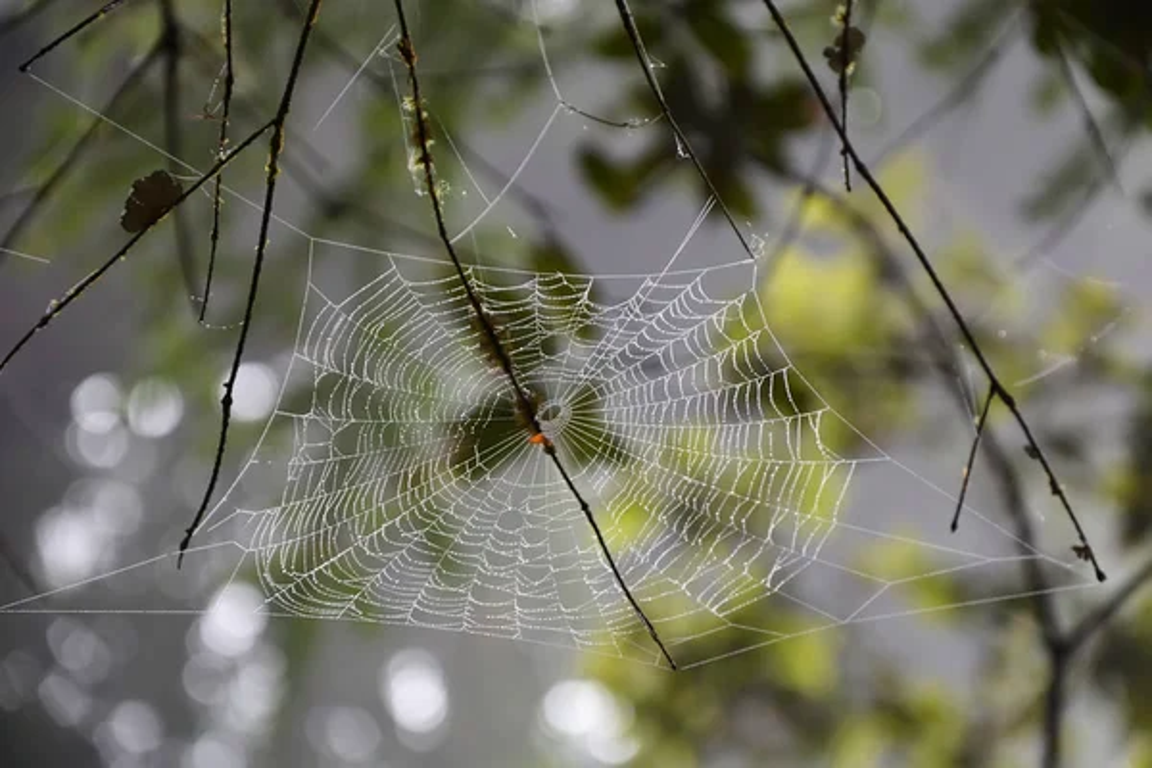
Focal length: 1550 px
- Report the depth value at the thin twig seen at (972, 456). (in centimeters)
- About 64.3 cm
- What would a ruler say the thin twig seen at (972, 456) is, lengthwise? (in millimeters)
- About 60 mm
